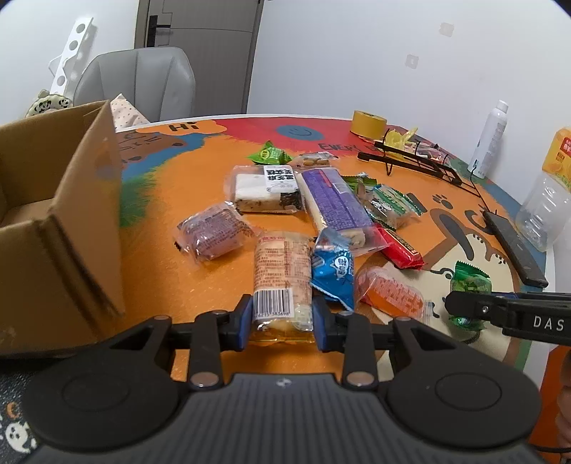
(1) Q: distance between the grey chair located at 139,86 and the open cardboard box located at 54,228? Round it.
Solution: 40 inches
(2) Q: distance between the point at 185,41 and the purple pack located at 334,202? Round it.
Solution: 72 inches
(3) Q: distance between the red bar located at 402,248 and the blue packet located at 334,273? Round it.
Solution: 3 inches
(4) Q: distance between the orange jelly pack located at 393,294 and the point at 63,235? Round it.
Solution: 8 inches
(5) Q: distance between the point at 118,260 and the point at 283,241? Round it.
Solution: 4 inches
